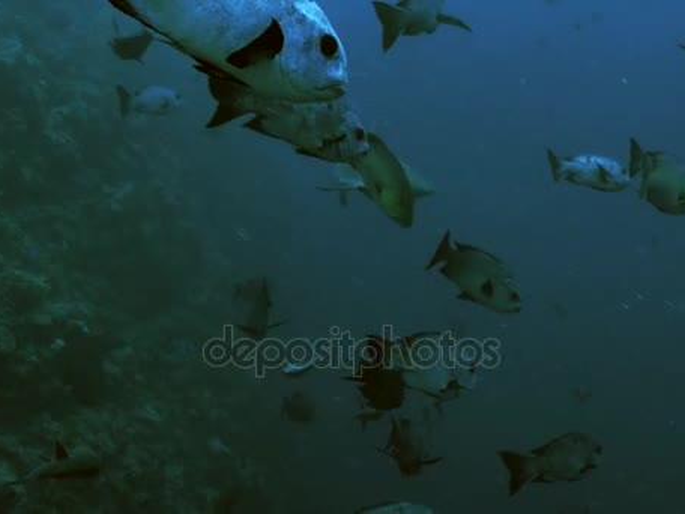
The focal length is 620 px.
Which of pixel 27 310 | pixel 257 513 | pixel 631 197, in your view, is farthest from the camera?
pixel 631 197

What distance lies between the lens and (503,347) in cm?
2777

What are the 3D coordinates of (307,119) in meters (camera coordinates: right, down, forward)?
(-0.13, -0.49, 2.19)

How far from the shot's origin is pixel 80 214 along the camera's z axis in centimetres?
1294

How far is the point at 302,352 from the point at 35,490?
35.0ft

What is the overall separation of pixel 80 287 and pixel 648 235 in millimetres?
45760

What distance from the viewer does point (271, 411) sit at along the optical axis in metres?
15.0

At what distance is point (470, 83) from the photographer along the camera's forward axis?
62.1 meters

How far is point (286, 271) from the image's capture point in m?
23.0

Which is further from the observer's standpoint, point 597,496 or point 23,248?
point 597,496

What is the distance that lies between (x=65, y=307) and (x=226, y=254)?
9.17 m

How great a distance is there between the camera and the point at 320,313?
23.2 m

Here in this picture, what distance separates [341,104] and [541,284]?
34.6m

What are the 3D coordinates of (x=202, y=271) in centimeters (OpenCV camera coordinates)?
(-378, 39, 1665)

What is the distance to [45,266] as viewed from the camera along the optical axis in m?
10.6

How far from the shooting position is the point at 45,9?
20.3 meters

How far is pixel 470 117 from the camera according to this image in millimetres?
56956

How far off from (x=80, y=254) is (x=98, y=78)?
8.32 metres

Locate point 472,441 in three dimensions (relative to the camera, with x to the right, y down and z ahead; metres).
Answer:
(4.14, 5.86, 19.53)

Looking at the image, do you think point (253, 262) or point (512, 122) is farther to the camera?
point (512, 122)

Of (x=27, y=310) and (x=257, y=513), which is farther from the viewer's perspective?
(x=257, y=513)

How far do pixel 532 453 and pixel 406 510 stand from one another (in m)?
0.94

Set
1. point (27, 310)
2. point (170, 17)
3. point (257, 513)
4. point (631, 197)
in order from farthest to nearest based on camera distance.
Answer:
point (631, 197)
point (257, 513)
point (27, 310)
point (170, 17)
